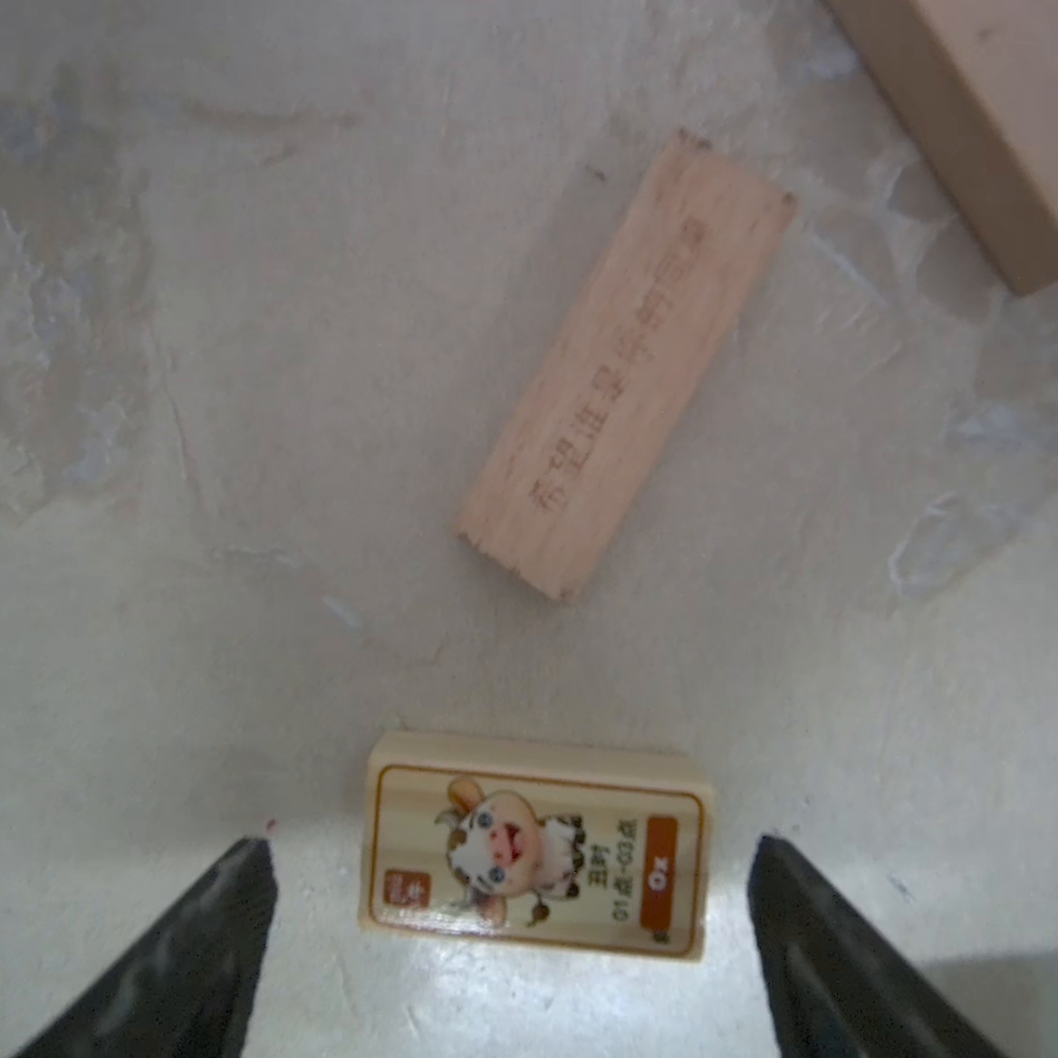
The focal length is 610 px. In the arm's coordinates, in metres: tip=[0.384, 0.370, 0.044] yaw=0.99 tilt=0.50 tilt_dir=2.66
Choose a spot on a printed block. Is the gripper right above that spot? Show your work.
Printed block: pixel (533, 848)
Spot straight below the gripper: (510, 851)
Offset right in the image ≈ 0.004 m
Offset up in the image ≈ 0.000 m
Image right, in the arm's axes = (cos(yaw), sin(yaw)) = (cos(0.99), sin(0.99)) = (0.549, 0.836)
Image up, in the arm's axes = (-sin(yaw), cos(yaw)) = (-0.836, 0.549)
Move = offset right × image right + offset up × image up = 0.004 × (0.549, 0.836) + 0.000 × (-0.836, 0.549) = (0.002, 0.003) m
New position = tip + move = (0.384, 0.370) + (0.002, 0.003) = (0.386, 0.373) m
Length of the move = √(0.002² + 0.003²) = 0.004 m
Lined up (within 0.02 m)? 0.004 < 0.02, so yes
